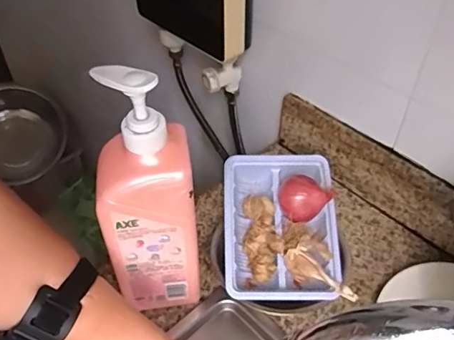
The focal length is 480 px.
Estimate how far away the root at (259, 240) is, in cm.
52.4
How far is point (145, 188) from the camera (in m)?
0.403
